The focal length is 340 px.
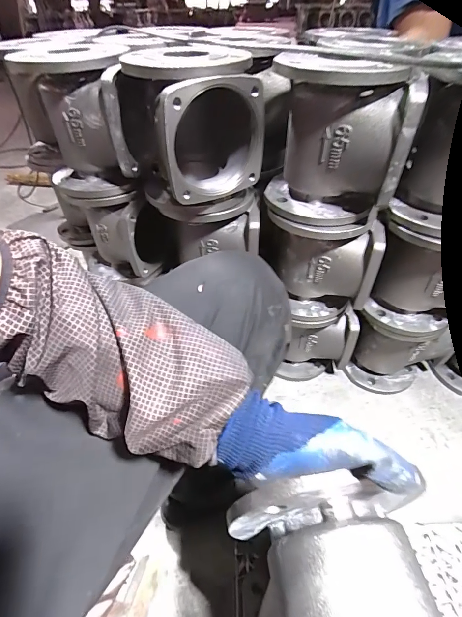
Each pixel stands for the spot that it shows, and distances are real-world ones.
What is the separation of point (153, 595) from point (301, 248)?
1.903ft

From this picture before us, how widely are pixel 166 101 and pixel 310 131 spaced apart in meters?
0.21

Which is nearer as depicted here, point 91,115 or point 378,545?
point 378,545

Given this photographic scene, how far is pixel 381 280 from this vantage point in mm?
615

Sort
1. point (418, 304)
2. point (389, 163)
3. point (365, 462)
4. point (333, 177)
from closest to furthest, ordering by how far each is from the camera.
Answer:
point (365, 462)
point (389, 163)
point (333, 177)
point (418, 304)

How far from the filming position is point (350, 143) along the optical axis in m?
0.43

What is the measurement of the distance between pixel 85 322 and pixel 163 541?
0.49m

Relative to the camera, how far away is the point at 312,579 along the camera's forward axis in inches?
9.46

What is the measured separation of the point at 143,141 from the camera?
608 millimetres

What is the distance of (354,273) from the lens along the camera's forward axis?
0.56m

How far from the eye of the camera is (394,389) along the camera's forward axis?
29.40 inches

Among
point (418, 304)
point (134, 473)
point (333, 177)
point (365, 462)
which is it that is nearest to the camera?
point (365, 462)

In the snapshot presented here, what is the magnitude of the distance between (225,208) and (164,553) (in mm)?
563

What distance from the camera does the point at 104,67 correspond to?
0.46 m

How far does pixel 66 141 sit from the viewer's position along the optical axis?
1.824 ft

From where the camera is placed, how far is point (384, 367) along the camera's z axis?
746mm

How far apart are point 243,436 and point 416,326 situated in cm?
49.7

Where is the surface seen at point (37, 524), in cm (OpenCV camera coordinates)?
(-14.2, 15.9, 24.9)

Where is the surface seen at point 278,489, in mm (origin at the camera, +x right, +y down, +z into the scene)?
(36, 136, 254)

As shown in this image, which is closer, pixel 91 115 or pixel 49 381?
pixel 49 381

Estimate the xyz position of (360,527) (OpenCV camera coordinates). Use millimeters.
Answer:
(97, 164, 253)

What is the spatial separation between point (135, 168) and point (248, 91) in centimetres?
21.9

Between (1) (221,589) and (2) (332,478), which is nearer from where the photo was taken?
(2) (332,478)
